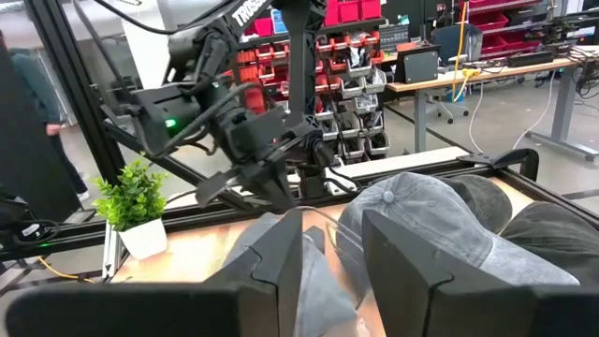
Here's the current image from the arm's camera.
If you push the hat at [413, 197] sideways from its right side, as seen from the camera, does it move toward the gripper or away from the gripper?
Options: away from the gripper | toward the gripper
toward the gripper
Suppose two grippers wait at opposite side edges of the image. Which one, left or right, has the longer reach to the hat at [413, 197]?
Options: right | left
left
